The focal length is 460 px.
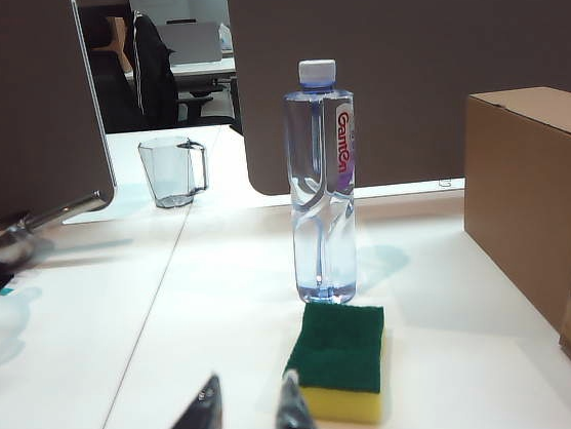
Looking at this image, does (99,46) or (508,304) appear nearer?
(508,304)

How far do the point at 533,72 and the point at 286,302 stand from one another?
1.636 ft

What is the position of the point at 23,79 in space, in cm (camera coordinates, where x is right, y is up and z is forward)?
(-35.0, 18.0, 63.0)

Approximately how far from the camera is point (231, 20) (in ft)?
2.032

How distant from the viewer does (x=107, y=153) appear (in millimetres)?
691

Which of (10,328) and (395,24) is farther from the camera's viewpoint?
(395,24)

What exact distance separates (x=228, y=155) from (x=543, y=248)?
0.770 m

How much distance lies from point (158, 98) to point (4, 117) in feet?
7.698

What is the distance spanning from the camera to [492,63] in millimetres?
655

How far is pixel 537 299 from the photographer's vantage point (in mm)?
427

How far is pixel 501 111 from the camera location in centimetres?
45.3

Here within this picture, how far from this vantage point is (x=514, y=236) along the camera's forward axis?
0.459 meters

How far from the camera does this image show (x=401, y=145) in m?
0.699

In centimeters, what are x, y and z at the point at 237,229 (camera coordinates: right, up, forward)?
(-6.8, -2.1, 66.3)

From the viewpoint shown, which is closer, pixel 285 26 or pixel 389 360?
pixel 389 360

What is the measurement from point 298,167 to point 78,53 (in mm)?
392

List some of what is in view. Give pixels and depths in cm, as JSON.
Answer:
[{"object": "bottle", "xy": [320, 180], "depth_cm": 41.4}, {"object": "sponge", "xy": [341, 360], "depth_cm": 34.9}]

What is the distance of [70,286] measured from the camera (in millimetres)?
547
